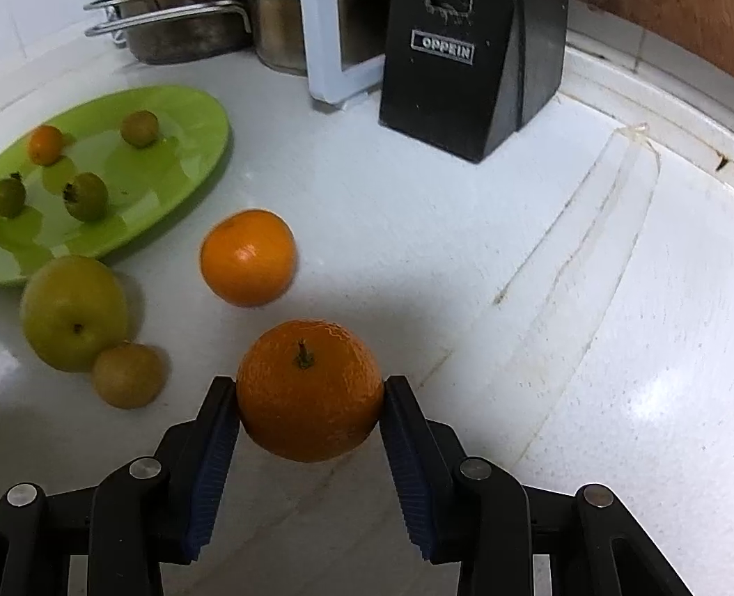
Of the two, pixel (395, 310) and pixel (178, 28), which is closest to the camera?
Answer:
Pixel (395, 310) is closest.
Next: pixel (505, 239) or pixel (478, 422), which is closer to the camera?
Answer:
I'd say pixel (478, 422).
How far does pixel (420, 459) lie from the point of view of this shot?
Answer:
0.084 metres from the camera.
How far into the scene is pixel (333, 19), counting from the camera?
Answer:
Close to 0.234 metres.
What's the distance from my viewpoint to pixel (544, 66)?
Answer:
Around 0.263 metres.
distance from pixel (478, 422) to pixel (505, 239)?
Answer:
Looks like 0.104 metres.
